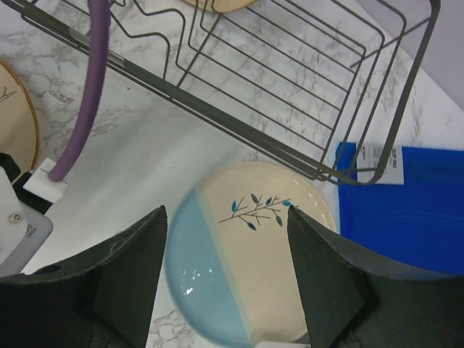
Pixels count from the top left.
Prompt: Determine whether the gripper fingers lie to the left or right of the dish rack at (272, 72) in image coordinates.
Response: left

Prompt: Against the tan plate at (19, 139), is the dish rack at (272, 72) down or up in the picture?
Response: up

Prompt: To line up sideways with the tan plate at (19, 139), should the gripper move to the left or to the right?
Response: left

